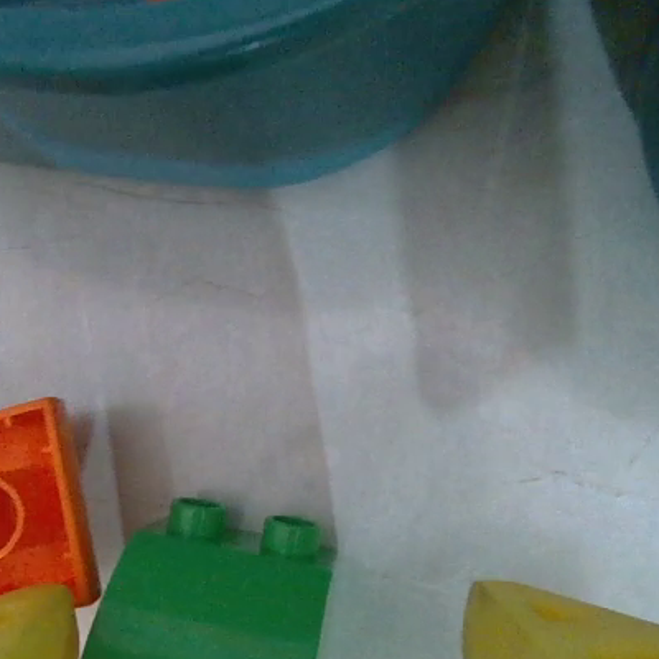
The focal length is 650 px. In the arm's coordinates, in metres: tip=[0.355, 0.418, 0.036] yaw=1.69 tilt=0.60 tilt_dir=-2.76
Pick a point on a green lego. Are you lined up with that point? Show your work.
Green lego: at (205, 638)
Going straight down, the gripper lands at: (267, 617)
Gap right in the image: about -0.007 m
Gap up in the image: about -0.001 m
Image right, in the arm's axes = (cos(yaw), sin(yaw)) = (cos(1.69), sin(1.69)) = (-0.119, 0.993)
Image up, in the arm's axes = (-sin(yaw), cos(yaw)) = (-0.993, -0.119)
Move = gap right * image right + gap up * image up = -0.007 * (-0.119, 0.993) + (-0.001) * (-0.993, -0.119) = (0.002, -0.007) m
New position = tip + move = (0.355, 0.418) + (0.002, -0.007) = (0.357, 0.411) m
Distance to move = sqrt(0.002^2 + (-0.007)^2) = 0.007 m
Lined up (within 0.02 m)? 0.007 < 0.02, so yes
